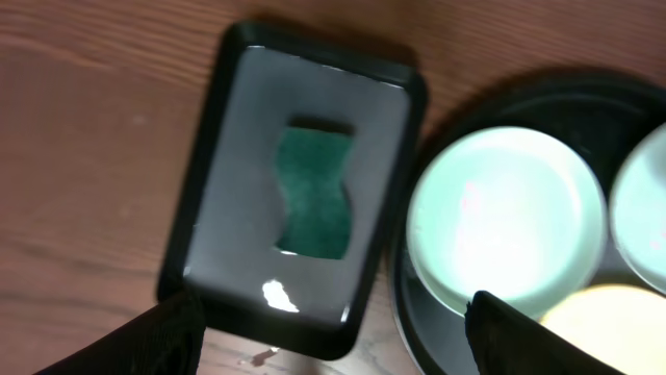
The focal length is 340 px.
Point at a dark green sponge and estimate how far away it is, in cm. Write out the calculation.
Position in the image: (313, 149)
Endpoints: (313, 129), (313, 256)
Size in pixels = 256 - 129 = 127 px
Physical size ≈ 11.4 cm
Distance from the camera = focal length * physical size / size in pixels = 340 * 11.4 / 127 = 30.5 cm
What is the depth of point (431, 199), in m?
0.326
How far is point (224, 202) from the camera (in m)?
0.333
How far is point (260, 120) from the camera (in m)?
0.329
